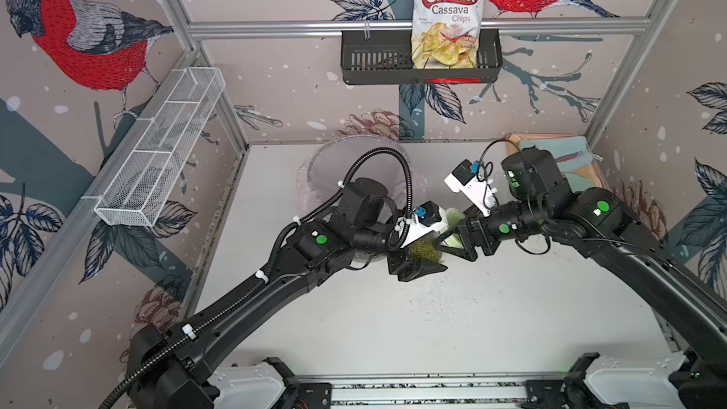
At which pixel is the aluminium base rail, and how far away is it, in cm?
(456, 403), 75.4 cm
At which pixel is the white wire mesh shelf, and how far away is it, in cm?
(191, 97), 92.9 cm
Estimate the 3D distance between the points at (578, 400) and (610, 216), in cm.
40.6
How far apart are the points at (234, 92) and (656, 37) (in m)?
1.215
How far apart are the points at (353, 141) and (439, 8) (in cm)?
37.9
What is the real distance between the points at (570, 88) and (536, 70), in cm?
13.8
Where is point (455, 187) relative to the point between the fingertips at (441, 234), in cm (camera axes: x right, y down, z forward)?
1.6, -8.8, -5.8
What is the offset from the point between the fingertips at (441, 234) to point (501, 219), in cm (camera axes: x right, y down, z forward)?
8.1, -3.8, -9.0
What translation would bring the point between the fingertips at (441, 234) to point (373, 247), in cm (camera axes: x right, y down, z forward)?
-11.9, 1.3, -5.3
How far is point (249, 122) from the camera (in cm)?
122.6
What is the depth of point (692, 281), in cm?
41.9
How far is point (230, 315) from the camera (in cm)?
43.8
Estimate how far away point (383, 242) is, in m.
0.606
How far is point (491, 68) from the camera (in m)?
0.961
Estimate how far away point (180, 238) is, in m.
0.948
